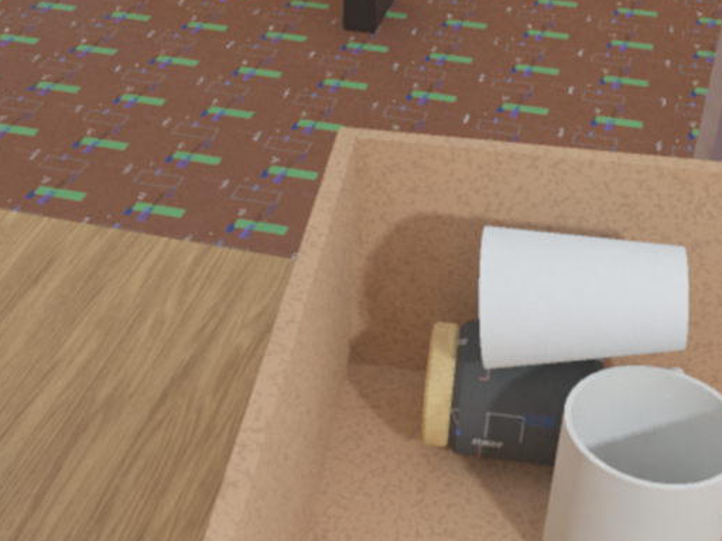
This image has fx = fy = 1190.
[request] What's the spatial distance between the mug at pixel <628, 517> and the jar at pixel <495, 400>?
[reply] about 0.111 m
[request] How far into the scene is the mug at pixel <628, 517>, counting from the camera?
[reply] about 0.575 m
[request] Which is the more distant of the spot at pixel <574, 304> and the spot at pixel <425, 287>?
[reply] the spot at pixel <425, 287>
[request] How far apart are the spot at pixel <149, 370> and the cup at pixel <578, 297> in real space, point to point?
[reply] about 0.301 m
[request] Check: the jar at pixel <495, 400> nearer than 0.3 m to camera?
[reply] no
[request] What's the camera depth reading for the cup at pixel <578, 297>?
[reply] about 0.605 m
[request] I'm wondering how far the spot at pixel <425, 287> is from the spot at pixel <490, 417>.
[reply] about 0.106 m
